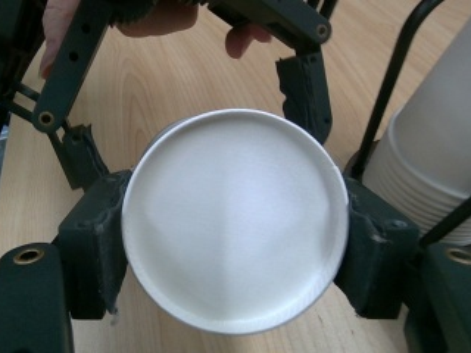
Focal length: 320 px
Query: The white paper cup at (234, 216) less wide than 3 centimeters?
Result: No.
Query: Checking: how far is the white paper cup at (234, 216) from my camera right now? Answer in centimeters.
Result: Roughly 8.2 centimeters from the viewpoint.
